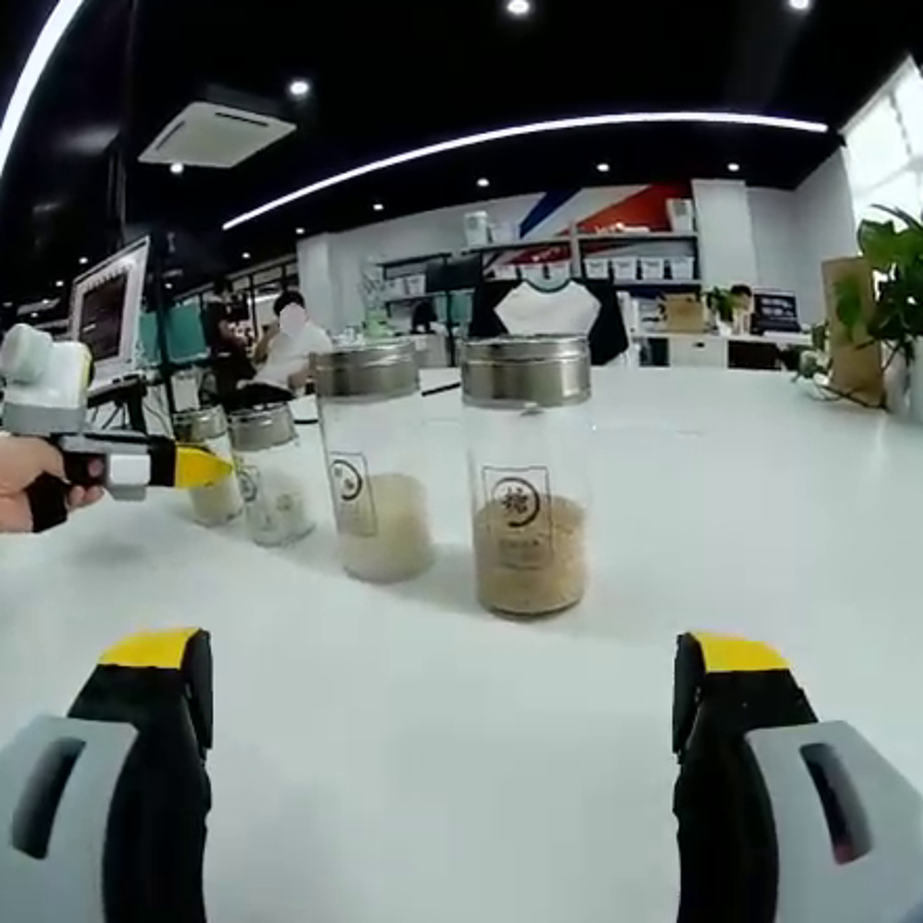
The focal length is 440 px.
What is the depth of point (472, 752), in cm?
11.6
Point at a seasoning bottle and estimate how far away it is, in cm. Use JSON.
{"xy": [268, 460], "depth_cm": 25.6}
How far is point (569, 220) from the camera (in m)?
4.725
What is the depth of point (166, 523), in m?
0.311
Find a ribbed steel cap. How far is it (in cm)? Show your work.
Location: (504, 368)
Edge pixels: (462, 370), (589, 370)
Span in pixels = 589 − 462 = 127 px
True span ≈ 4.9 cm
Distance from the camera = focal length × true span / span in pixels = 440 × 4.9 / 127 = 17.0 cm
